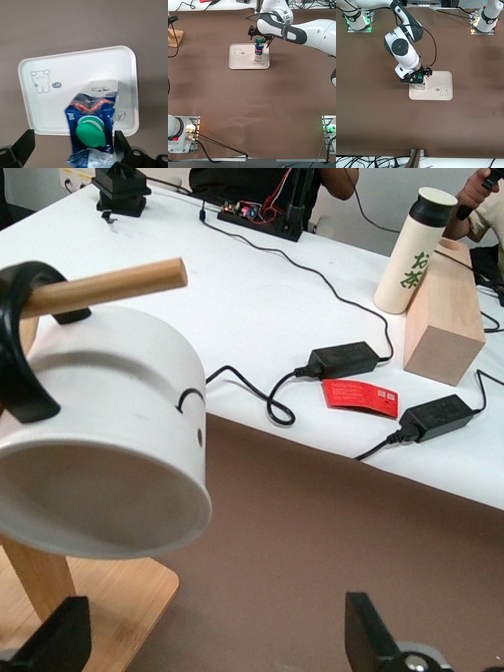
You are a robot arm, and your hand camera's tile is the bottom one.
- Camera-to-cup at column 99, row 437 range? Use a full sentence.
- Measured from the camera, the cup at column 99, row 437 is 0.147 metres away.
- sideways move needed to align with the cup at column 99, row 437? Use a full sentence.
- Centering the tool tip on the cup at column 99, row 437 calls for a sideways translation of 0.040 metres to the left.
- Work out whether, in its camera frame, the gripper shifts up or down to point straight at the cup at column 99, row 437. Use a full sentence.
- To face the cup at column 99, row 437 head-on, the arm should shift in its camera frame up.
